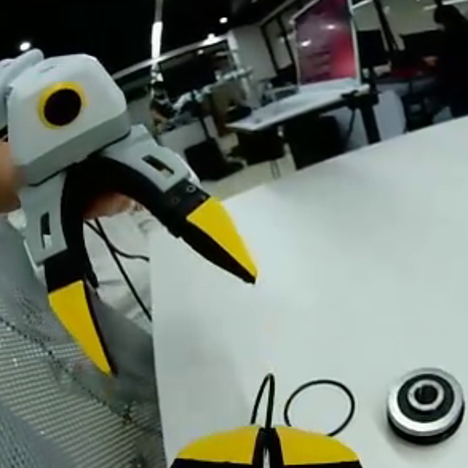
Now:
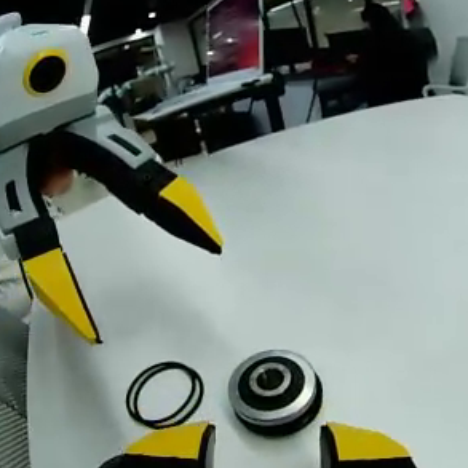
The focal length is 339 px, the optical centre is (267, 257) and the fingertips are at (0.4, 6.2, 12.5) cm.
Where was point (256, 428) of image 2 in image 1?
[409, 438]
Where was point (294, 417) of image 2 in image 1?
[444, 429]
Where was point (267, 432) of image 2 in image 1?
[418, 441]
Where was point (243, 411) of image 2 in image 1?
[398, 421]
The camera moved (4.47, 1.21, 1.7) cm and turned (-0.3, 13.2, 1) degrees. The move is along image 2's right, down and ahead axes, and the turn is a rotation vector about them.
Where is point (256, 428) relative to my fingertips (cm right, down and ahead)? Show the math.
Match in image 1: (409, 438)
Lens distortion: too large to triangulate
Depth by eye ≈ 14.1 cm
Right of the camera ≈ -0.5 cm
Down from the camera ≈ 7.9 cm
From the fingertips = (right, down, depth) - fingertips = (-0.5, 7.9, 14.1) - (0.4, 6.2, 12.5) = (-0.9, 1.7, 1.6) cm
Between the fingers? no
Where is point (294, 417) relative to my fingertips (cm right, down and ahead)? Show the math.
Match in image 1: (444, 429)
Lens distortion: too large to triangulate
Depth by eye ≈ 13.5 cm
Right of the camera ≈ 1.2 cm
Down from the camera ≈ 6.9 cm
From the fingertips = (right, down, depth) - fingertips = (1.2, 6.9, 13.5) - (0.4, 6.2, 12.5) = (0.8, 0.7, 1.0) cm
Between the fingers? maybe
